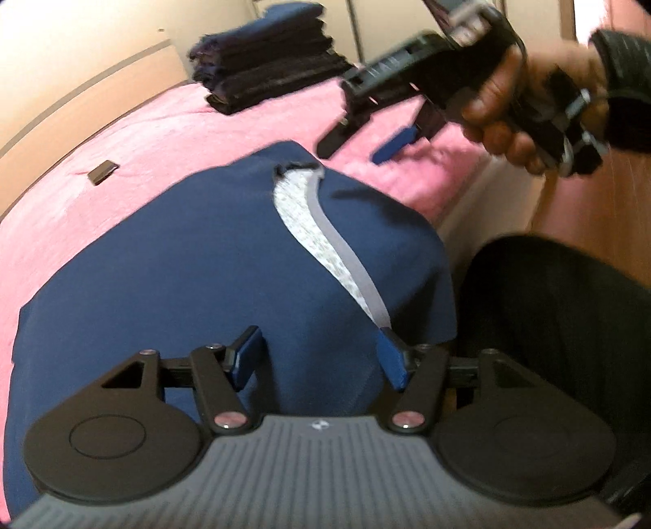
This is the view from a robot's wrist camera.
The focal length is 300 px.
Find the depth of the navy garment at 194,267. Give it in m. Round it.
0.24 metres.

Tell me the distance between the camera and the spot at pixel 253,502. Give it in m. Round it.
0.04 metres.

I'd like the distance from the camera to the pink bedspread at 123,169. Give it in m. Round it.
0.62 metres.

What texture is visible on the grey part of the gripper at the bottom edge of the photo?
It has a series of narrow parallel ridges.

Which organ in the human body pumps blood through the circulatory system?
The heart

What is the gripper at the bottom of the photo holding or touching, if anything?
A piece of fabric

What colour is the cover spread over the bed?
Pink

